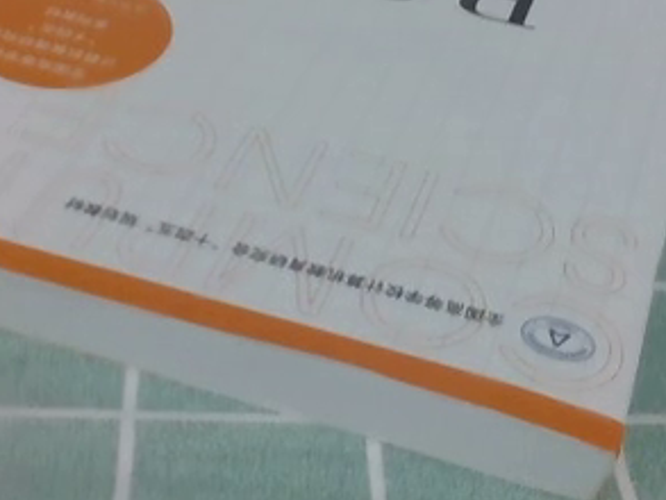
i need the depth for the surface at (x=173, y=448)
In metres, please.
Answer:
Approximately 0.273 metres.
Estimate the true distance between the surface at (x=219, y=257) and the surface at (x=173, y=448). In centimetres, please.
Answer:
Estimated: 4.1 centimetres.
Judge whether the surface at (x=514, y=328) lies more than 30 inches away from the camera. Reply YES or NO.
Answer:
NO
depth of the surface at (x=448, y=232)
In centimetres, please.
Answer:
29.8 centimetres or so.
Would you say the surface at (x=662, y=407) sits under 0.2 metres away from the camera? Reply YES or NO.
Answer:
NO
